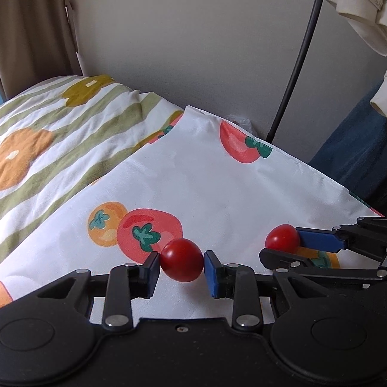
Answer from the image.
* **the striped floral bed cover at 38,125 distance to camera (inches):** 23.1
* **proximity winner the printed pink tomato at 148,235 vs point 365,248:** point 365,248
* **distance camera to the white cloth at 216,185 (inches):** 9.2
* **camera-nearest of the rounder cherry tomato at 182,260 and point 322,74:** rounder cherry tomato at 182,260
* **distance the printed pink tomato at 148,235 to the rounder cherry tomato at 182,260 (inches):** 2.5
